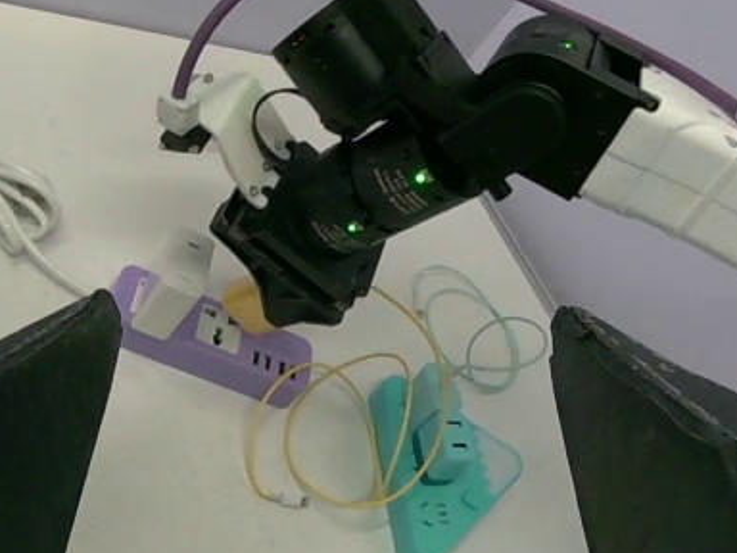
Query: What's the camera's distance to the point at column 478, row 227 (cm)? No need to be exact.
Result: approx. 91 centimetres
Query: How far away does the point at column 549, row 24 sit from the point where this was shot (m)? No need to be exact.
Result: approx. 0.35 metres
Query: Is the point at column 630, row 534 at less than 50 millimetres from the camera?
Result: no
